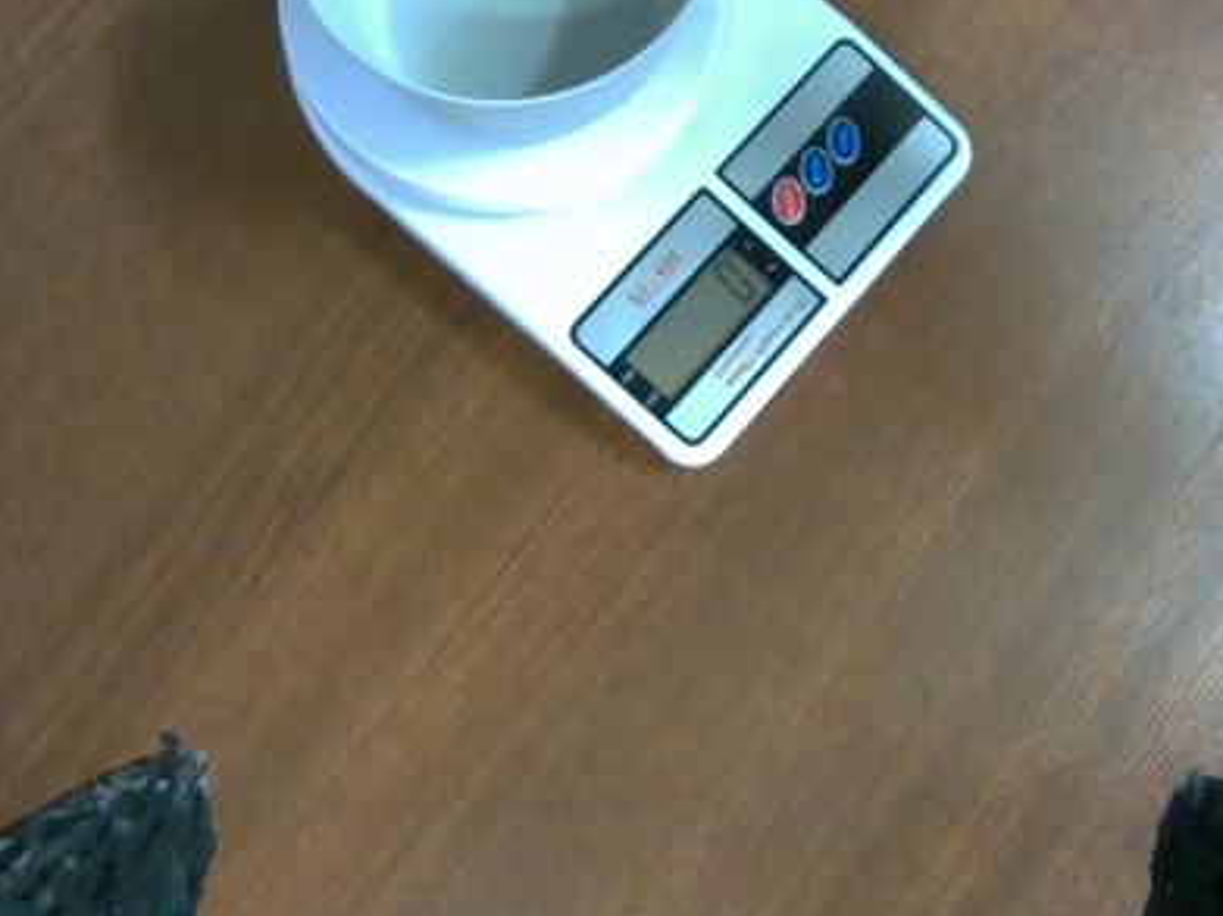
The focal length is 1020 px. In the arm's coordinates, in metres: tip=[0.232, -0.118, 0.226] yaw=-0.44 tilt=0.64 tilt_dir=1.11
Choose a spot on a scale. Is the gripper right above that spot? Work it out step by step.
Scale: pixel (674, 232)
Going straight down, the gripper lands at: (681, 699)
Gap right in the picture ~ -0.005 m
Gap up in the picture ~ 0.150 m
Picture right, in the arm's axes = (cos(yaw), sin(yaw)) = (cos(-0.44), sin(-0.44)) = (0.905, -0.426)
Picture up, in the arm's axes = (-sin(yaw), cos(yaw)) = (0.426, 0.905)
Move = gap right * picture right + gap up * picture up = -0.005 * (0.905, -0.426) + 0.150 * (0.426, 0.905) = (0.059, 0.138) m
Target = tip + move = (0.232, -0.118) + (0.059, 0.138) = (0.291, 0.020) m
Distance to move = sqrt(0.059**2 + 0.138**2) = 0.150 m
Lined up (within 0.02 m)? 0.150 >= 0.02, so no
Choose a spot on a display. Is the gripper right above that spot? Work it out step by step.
Display: pixel (730, 292)
Going straight down, the gripper lands at: (681, 699)
Gap right in the picture ~ 0.013 m
Gap up in the picture ~ 0.131 m
Picture right, in the arm's axes = (cos(yaw), sin(yaw)) = (cos(-0.44), sin(-0.44)) = (0.905, -0.426)
Picture up, in the arm's axes = (-sin(yaw), cos(yaw)) = (0.426, 0.905)
Move = gap right * picture right + gap up * picture up = 0.013 * (0.905, -0.426) + 0.131 * (0.426, 0.905) = (0.068, 0.113) m
Target = tip + move = (0.232, -0.118) + (0.068, 0.113) = (0.300, -0.005) m
Distance to move = sqrt(0.068**2 + 0.113**2) = 0.132 m
Lined up (within 0.02 m)? 0.132 >= 0.02, so no
